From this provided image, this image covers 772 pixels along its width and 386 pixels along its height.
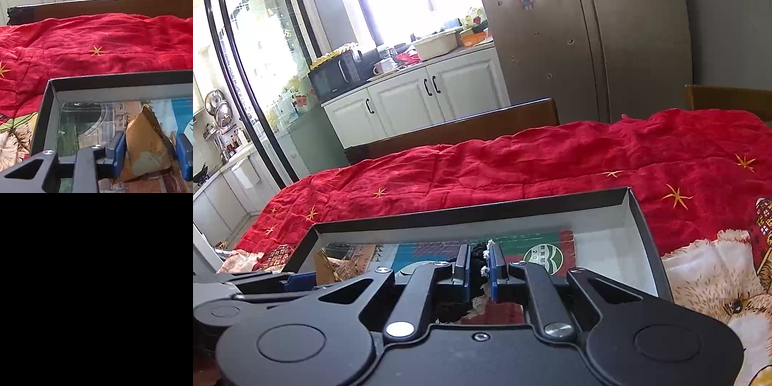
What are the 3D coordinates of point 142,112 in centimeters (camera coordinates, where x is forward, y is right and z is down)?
(13.3, 2.8, 1.0)

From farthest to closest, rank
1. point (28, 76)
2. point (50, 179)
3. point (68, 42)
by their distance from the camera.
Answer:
point (68, 42) → point (28, 76) → point (50, 179)

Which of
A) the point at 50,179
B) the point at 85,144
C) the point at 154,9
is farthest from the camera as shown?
the point at 154,9

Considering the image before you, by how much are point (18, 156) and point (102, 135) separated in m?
0.08

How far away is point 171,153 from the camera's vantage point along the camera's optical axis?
0.14 metres

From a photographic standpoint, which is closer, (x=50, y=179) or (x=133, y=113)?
(x=50, y=179)

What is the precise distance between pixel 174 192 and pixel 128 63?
161 millimetres

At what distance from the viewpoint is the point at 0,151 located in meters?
0.20

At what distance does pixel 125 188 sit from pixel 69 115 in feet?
0.28

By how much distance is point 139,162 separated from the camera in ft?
0.45

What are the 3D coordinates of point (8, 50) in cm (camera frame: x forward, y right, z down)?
(30.8, -13.5, -6.5)

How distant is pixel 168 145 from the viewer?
0.447 feet

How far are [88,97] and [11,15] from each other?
1.137 ft

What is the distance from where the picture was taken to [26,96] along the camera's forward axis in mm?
249

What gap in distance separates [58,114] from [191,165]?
0.458 feet

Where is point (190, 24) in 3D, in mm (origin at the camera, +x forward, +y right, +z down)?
(312, 143, -113)

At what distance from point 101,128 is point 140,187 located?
0.212 ft

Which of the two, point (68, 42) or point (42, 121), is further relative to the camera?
point (68, 42)

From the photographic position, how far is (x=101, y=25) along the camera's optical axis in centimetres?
32.6

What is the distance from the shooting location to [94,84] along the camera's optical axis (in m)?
0.20

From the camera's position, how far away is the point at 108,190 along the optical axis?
0.510ft

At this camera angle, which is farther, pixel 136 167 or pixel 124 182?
pixel 124 182

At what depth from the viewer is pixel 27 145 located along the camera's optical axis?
0.20 metres
